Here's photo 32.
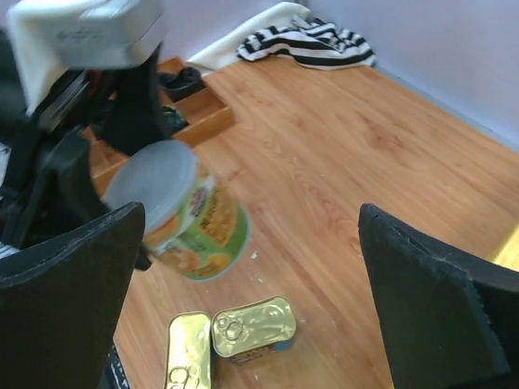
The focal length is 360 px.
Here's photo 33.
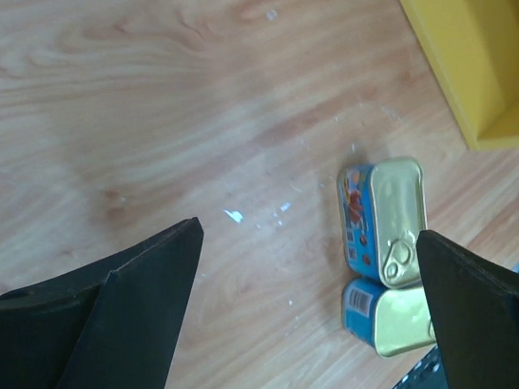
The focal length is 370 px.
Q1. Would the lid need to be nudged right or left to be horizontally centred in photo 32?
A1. Right.

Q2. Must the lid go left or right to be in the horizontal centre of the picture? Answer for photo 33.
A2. Left.

